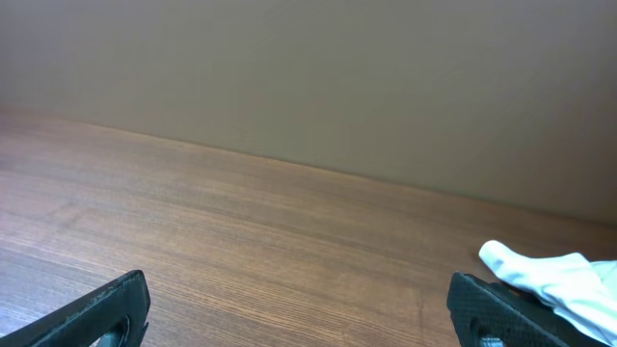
estimated depth of pixel column 451, row 144: 56.4 cm
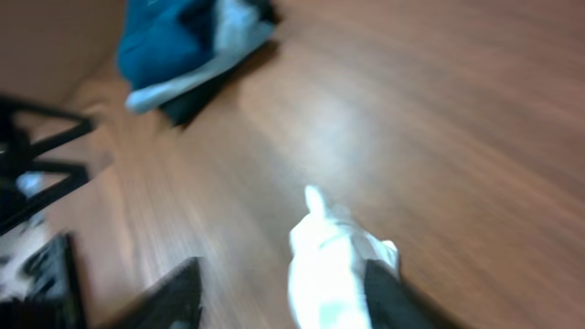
estimated depth of pixel column 72, row 299: 40.5 cm
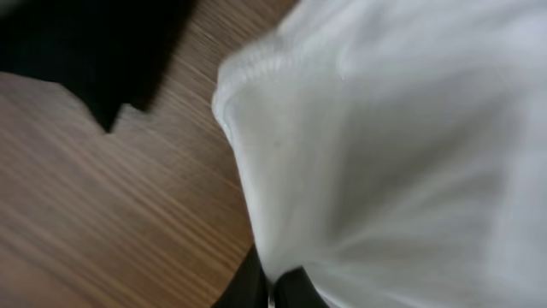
estimated depth of pixel column 57, row 21: 9.1 cm
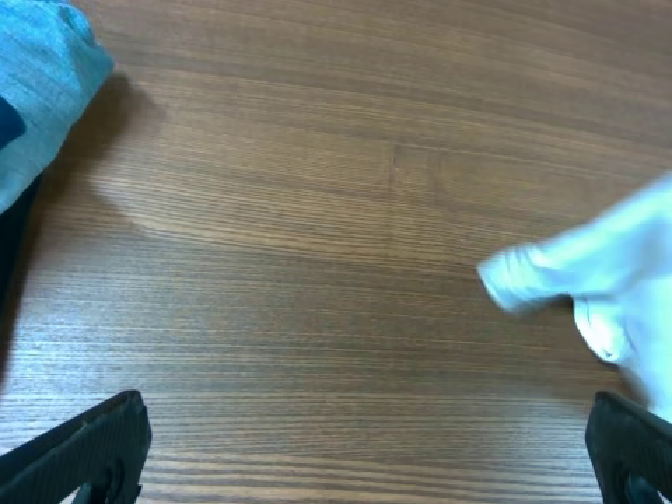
estimated depth of pixel column 60, row 199: 28.4 cm
